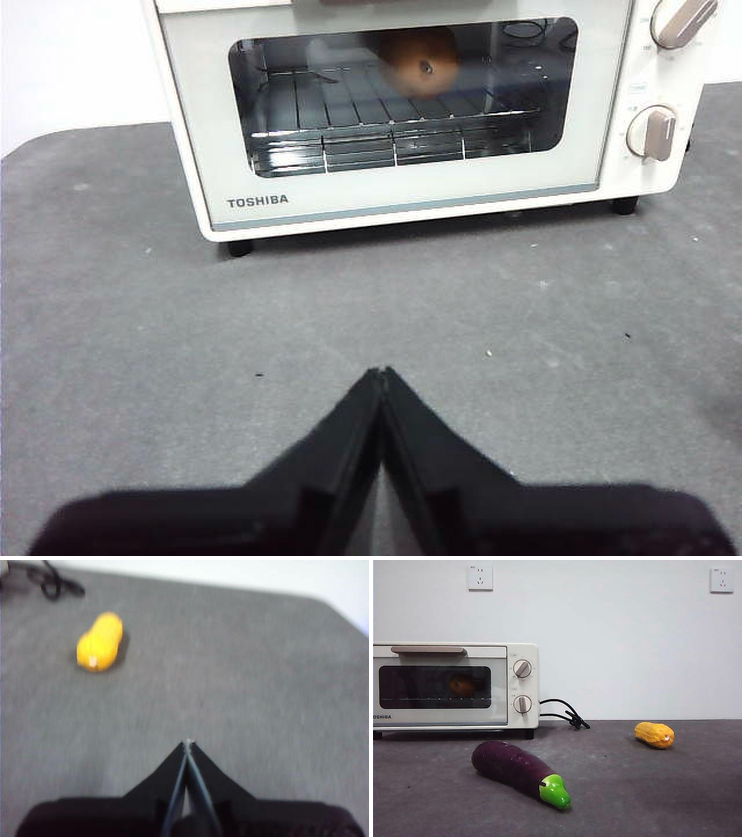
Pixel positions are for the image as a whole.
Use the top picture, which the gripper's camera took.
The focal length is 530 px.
The point at (553, 163) has a depth from the camera of 15.1 in.
The point at (293, 329) has a depth from the camera of 13.0 in.
The point at (45, 127) has a depth from the camera of 28.0 in.
